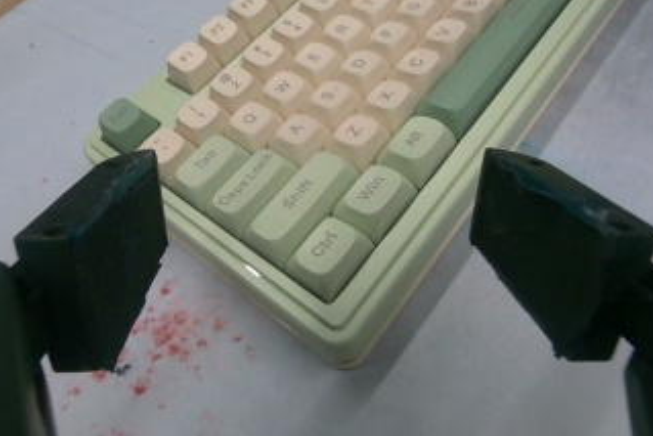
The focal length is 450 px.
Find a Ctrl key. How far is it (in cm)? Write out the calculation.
Pixel: (328, 258)
Opposite edges: (307, 286), (352, 228)
Apparent span = √((352 - 307)² + (286 - 228)²) = 73 px
Real span ≈ 2.1 cm
Depth = focal length × real span / apparent span = 450 × 2.1 / 73 = 12.9 cm
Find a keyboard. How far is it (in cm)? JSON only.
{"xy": [320, 117], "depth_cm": 16.0}
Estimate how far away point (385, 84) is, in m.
0.159
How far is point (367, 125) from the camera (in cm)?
15.0
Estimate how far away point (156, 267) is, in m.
0.103
